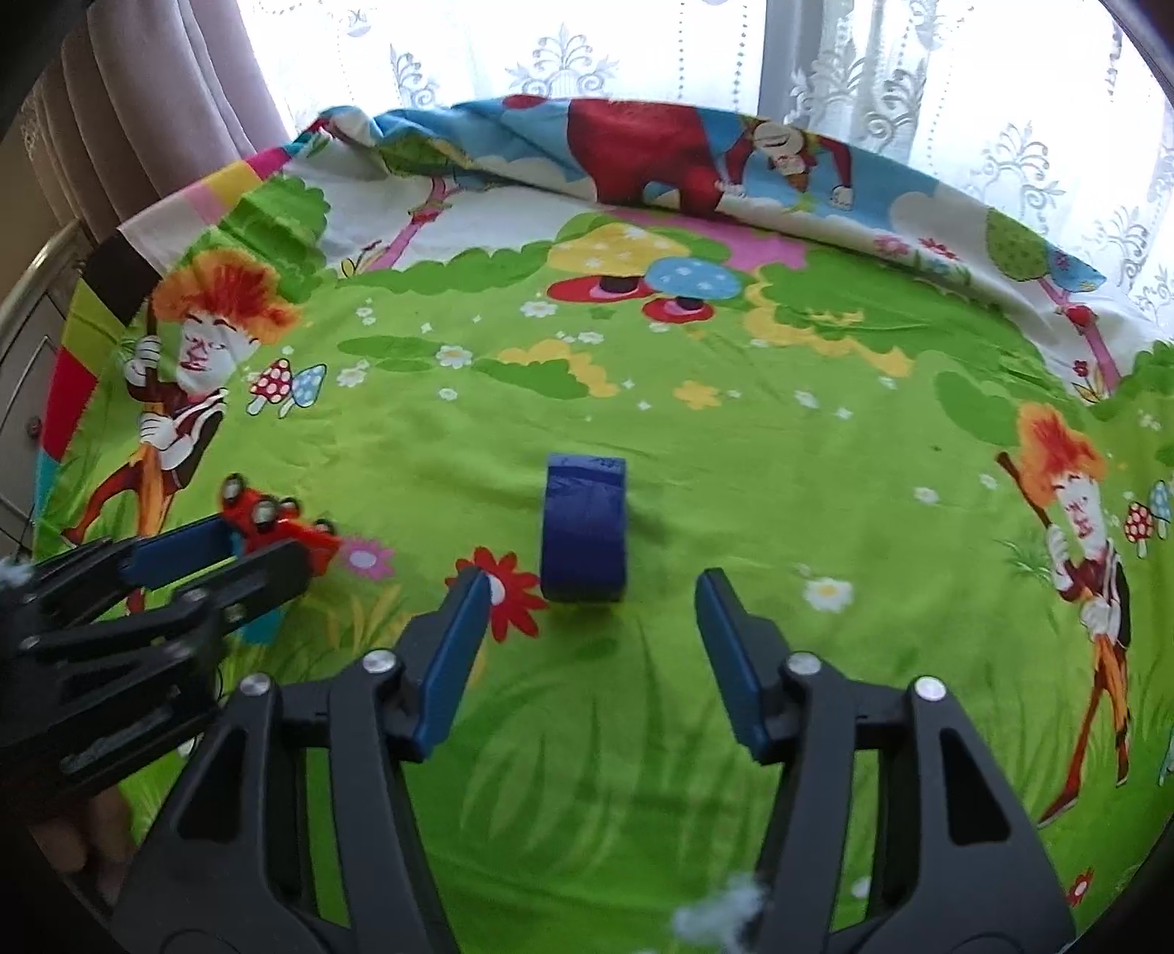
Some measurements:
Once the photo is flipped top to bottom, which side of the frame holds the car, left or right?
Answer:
Left
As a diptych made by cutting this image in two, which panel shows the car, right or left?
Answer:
Left
